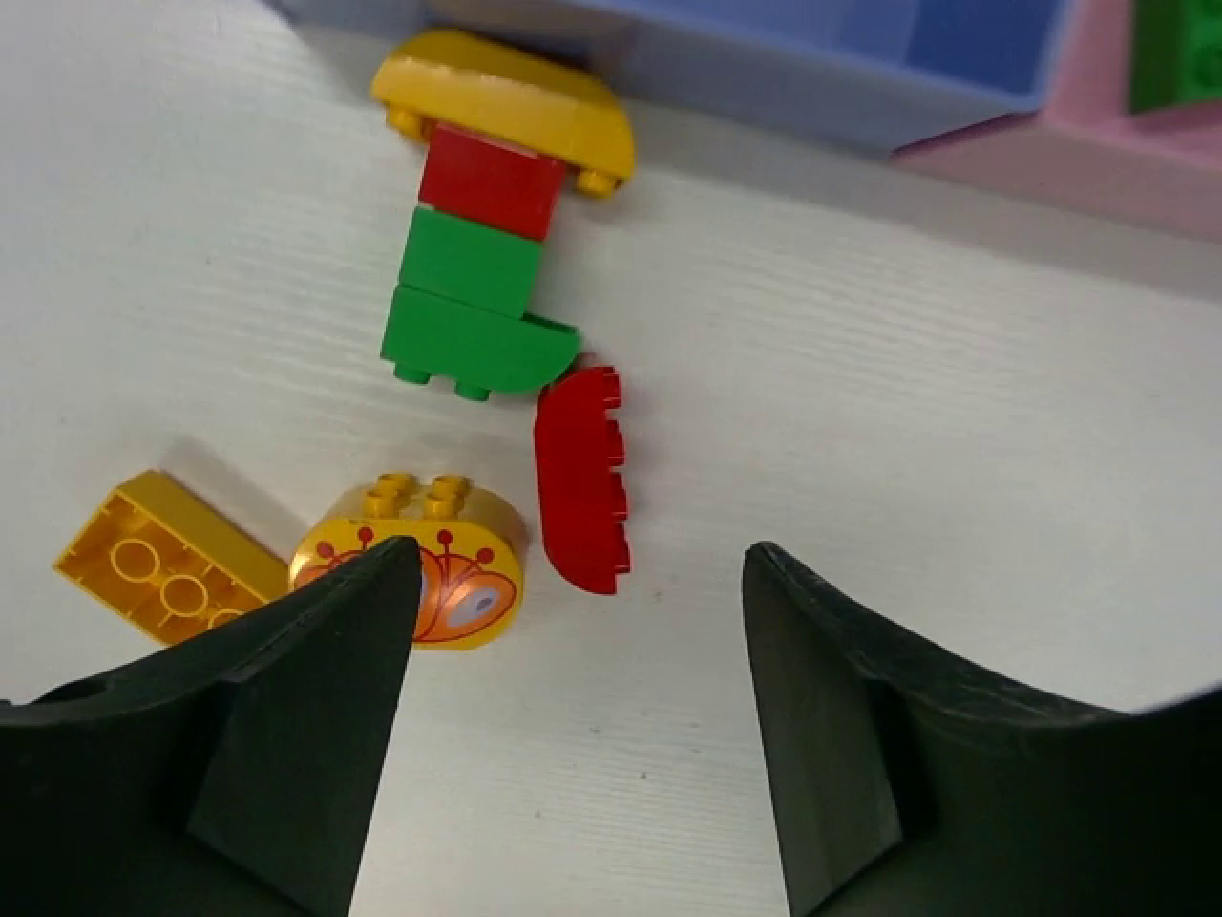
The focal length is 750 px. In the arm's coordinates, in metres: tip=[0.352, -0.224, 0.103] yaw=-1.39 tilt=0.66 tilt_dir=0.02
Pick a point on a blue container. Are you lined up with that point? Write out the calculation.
Blue container: pixel (871, 75)
Where the gripper would land, going straight down: (561, 491)
Error right in the image ~ 0.058 m
Error up in the image ~ 0.092 m
Image right, in the arm's axes = (cos(yaw), sin(yaw)) = (cos(-1.39), sin(-1.39)) = (0.180, -0.984)
Image up, in the arm's axes = (-sin(yaw), cos(yaw)) = (0.984, 0.180)
Move = error right * image right + error up * image up = 0.058 * (0.180, -0.984) + 0.092 * (0.984, 0.180) = (0.101, -0.041) m
Target = tip + move = (0.352, -0.224) + (0.101, -0.041) = (0.453, -0.265) m
Distance to move = sqrt(0.101**2 + (-0.041)**2) = 0.109 m
Lined up (within 0.02 m)? 0.109 >= 0.02, so no
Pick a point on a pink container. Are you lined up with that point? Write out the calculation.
Pink container: pixel (1148, 170)
Where the gripper would land, going straight down: (561, 491)
Error right in the image ~ 0.125 m
Error up in the image ~ 0.078 m
Image right, in the arm's axes = (cos(yaw), sin(yaw)) = (cos(-1.39), sin(-1.39)) = (0.180, -0.984)
Image up, in the arm's axes = (-sin(yaw), cos(yaw)) = (0.984, 0.180)
Move = error right * image right + error up * image up = 0.125 * (0.180, -0.984) + 0.078 * (0.984, 0.180) = (0.099, -0.109) m
Target = tip + move = (0.352, -0.224) + (0.099, -0.109) = (0.451, -0.333) m
Distance to move = sqrt(0.099**2 + (-0.109)**2) = 0.147 m
Lined up (within 0.02 m)? 0.147 >= 0.02, so no
